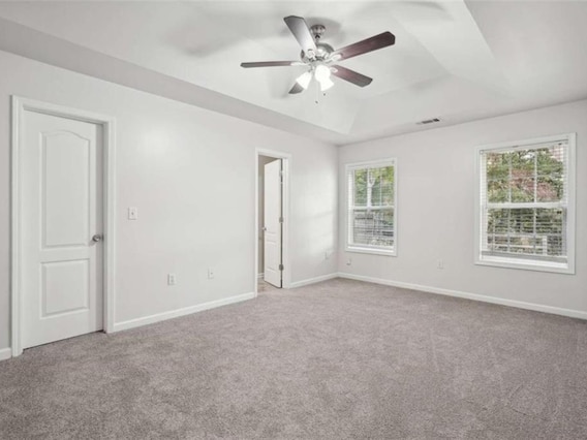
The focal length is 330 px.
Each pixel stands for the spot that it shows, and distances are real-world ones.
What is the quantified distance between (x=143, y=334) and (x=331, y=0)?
348 cm

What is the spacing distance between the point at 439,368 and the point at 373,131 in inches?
143

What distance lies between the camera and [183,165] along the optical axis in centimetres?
389

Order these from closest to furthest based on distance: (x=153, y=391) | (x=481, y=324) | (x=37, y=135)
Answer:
(x=153, y=391), (x=37, y=135), (x=481, y=324)

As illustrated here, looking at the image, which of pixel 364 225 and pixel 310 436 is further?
pixel 364 225

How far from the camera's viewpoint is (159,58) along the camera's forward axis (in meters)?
3.00

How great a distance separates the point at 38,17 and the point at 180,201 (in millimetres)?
2019

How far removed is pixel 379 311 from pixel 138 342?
2681mm

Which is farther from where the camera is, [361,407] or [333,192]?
[333,192]

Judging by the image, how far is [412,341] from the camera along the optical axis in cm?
315

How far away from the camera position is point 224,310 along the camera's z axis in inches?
161

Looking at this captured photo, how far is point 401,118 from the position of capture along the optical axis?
15.5 feet

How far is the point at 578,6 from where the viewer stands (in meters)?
2.29

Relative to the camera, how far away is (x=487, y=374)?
2.51 meters

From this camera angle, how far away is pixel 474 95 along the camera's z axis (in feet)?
13.2

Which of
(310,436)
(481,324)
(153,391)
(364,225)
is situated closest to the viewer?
(310,436)

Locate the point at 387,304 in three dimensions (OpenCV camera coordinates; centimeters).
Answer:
(123, 111, 441)

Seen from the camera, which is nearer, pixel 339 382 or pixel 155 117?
pixel 339 382

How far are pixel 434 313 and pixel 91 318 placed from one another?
12.3ft

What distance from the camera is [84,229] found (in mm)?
3224

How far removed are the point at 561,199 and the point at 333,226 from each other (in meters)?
3.28

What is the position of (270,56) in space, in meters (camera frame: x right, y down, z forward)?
(-0.26, -1.80, 3.66)

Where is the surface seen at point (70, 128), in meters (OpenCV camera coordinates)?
(-2.10, -0.86, 3.12)
